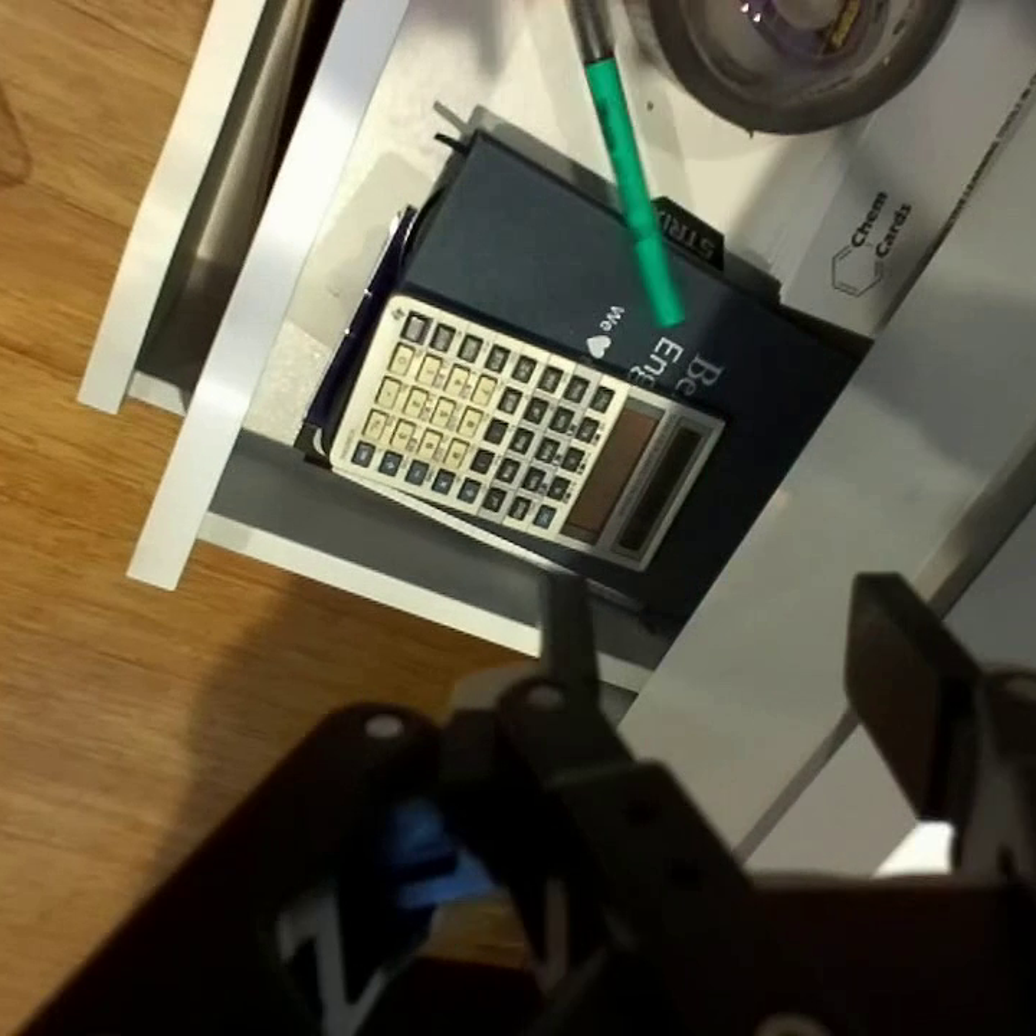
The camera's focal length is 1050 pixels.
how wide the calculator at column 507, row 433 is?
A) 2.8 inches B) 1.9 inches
A
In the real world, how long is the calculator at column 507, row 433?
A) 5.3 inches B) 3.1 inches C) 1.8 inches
A
